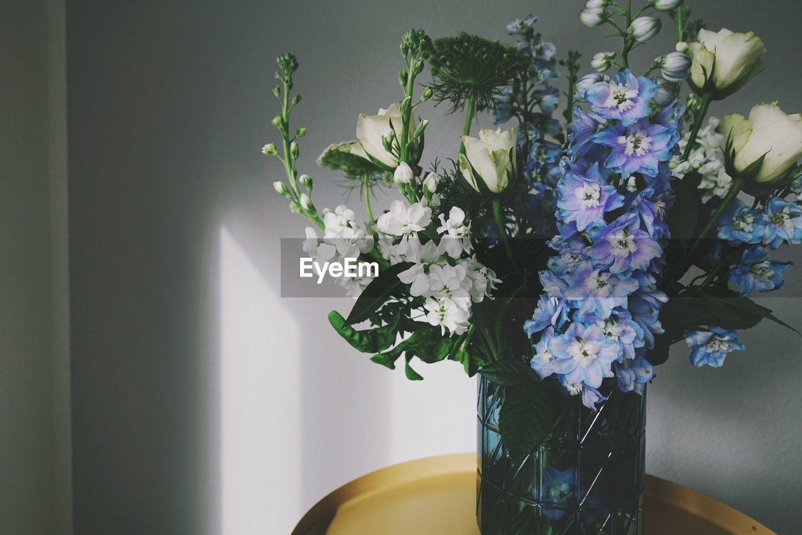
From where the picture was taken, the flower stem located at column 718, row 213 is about 0.522 m away.
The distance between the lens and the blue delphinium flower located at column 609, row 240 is 0.484 m.
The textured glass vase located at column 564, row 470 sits 0.572 m from the camera.
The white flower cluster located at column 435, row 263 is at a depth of 0.513 m.
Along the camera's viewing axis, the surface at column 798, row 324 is 0.809 m out.
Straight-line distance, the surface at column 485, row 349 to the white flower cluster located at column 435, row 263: 0.098 m.
